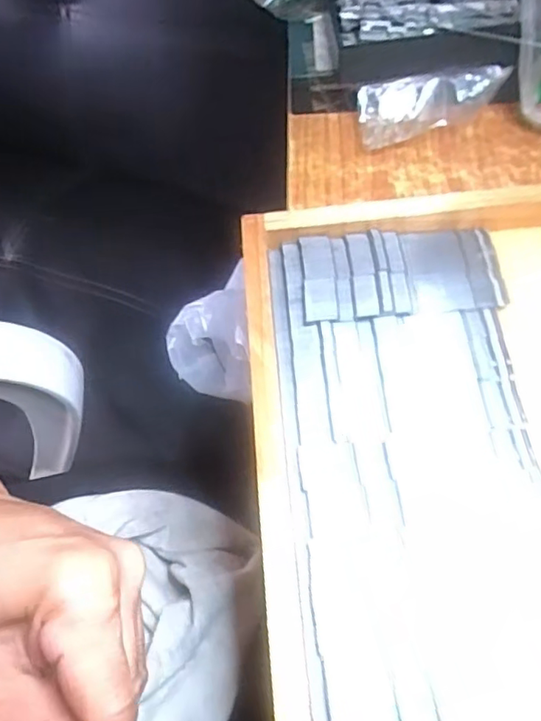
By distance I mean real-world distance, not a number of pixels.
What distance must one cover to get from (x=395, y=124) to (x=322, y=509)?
0.778ft

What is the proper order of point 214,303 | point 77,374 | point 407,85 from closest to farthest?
point 407,85 → point 77,374 → point 214,303

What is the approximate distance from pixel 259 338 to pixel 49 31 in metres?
0.799

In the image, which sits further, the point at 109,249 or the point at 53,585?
the point at 109,249

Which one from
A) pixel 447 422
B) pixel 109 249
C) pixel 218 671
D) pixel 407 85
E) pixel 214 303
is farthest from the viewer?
pixel 109 249

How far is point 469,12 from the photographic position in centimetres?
33.8

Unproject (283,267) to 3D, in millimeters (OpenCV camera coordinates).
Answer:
(7, -50, 304)

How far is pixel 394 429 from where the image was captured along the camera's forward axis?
0.257 m

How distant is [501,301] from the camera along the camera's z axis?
289mm

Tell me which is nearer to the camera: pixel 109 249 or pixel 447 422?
pixel 447 422

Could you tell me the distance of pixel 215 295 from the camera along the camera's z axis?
0.622 meters

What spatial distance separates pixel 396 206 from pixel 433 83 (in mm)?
102

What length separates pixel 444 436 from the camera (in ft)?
0.836

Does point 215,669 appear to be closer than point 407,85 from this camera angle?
Yes

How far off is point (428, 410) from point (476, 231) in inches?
4.47

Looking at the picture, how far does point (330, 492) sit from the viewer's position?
244 mm

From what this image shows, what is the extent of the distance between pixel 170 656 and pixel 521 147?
36.4 centimetres

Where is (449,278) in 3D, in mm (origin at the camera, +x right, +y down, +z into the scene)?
(93, -43, 297)

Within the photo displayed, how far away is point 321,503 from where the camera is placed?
0.243 meters

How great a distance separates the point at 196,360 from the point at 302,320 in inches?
16.59

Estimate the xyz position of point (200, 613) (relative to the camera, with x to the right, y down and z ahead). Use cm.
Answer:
(-3.9, 14.3, 32.3)

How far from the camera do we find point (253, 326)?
27.1 centimetres

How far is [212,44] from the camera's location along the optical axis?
0.671m
